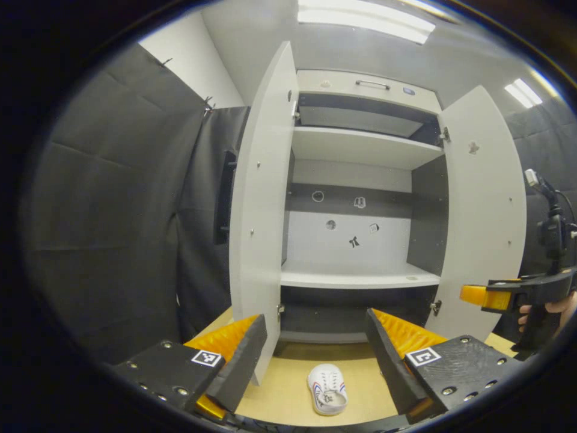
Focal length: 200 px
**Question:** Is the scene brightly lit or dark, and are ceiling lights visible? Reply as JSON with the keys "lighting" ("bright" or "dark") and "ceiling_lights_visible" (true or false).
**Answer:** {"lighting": "bright", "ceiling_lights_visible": true}

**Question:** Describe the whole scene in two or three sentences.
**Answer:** A fisheye view shows a white cabinet with its two doors swung open, revealing shelves inside, with black curtains hanging to the left. A single white shoe sits on a light wooden surface in front of it, between the orange-padded jaws of a gripper. At the right edge, a hand holds another device with orange and black parts.

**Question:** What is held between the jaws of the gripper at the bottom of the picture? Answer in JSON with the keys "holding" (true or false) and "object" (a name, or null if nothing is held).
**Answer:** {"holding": false, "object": null}

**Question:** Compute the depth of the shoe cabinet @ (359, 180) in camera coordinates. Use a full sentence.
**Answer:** Relative to the camera, the shoe cabinet @ (359, 180) sits at a depth of 27.9 inches.

